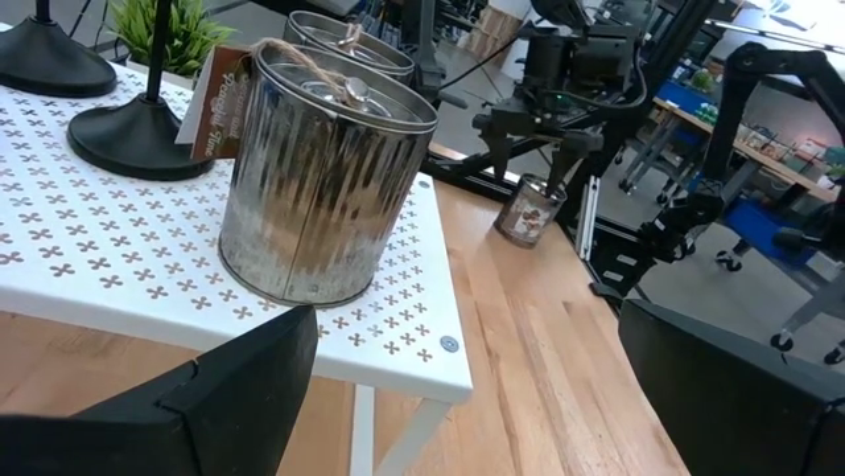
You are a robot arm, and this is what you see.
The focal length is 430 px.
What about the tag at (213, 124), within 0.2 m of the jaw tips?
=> yes
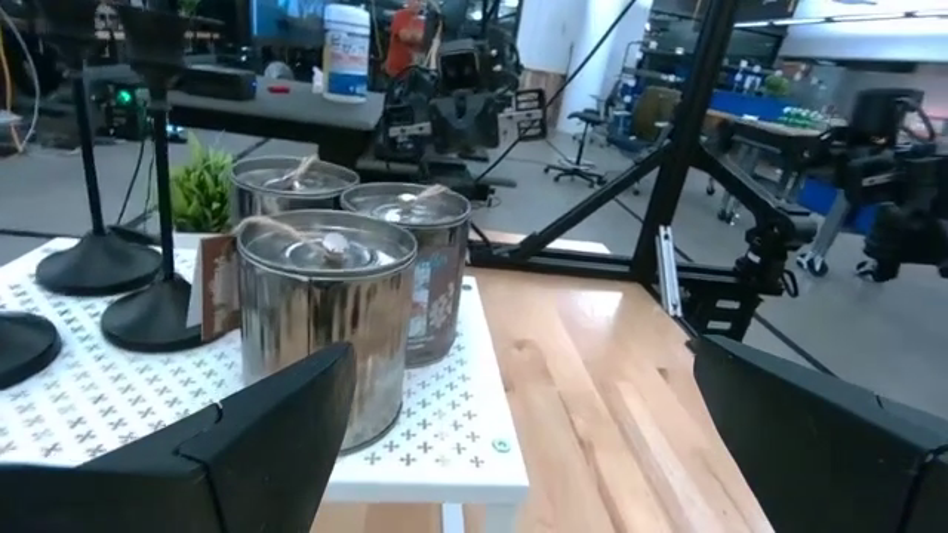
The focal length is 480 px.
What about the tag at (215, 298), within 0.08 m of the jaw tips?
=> no
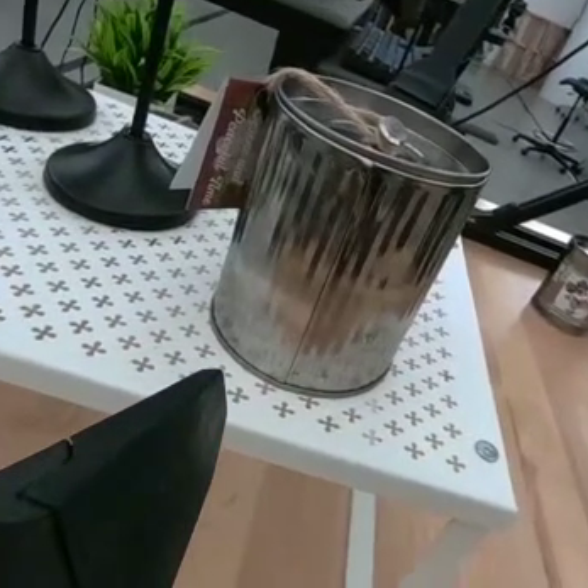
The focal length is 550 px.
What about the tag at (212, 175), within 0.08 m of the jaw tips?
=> no
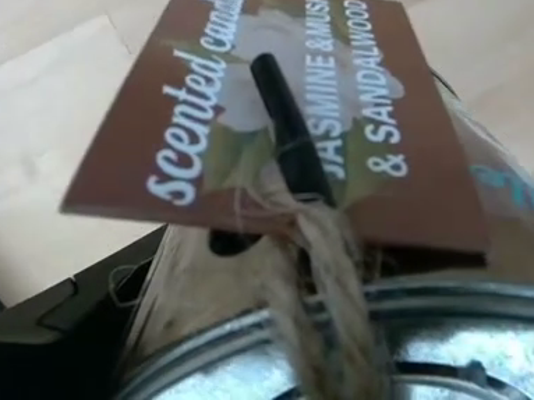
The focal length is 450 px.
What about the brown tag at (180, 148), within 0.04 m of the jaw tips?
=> no
